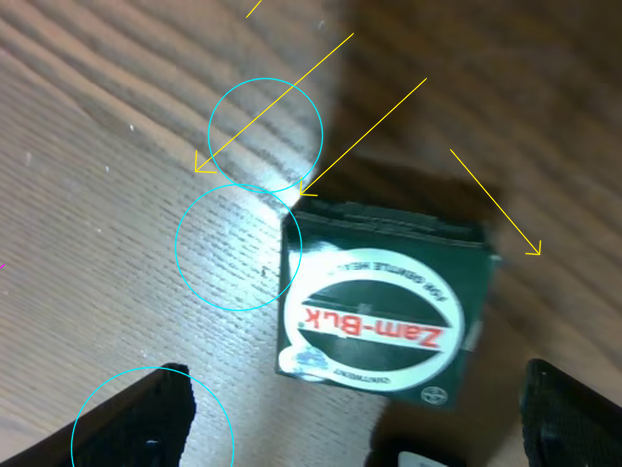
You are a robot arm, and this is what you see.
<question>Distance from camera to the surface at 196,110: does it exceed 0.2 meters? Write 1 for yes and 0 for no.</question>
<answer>0</answer>
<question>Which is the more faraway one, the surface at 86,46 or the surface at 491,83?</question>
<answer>The surface at 86,46.</answer>
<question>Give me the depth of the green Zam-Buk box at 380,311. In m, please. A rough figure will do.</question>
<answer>About 0.13 meters.</answer>
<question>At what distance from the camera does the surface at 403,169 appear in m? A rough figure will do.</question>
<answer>About 0.13 meters.</answer>
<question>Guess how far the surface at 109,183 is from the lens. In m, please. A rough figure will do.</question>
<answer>About 0.16 meters.</answer>
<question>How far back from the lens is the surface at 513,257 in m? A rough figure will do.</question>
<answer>About 0.14 meters.</answer>
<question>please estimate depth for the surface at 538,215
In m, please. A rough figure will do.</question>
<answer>About 0.13 meters.</answer>
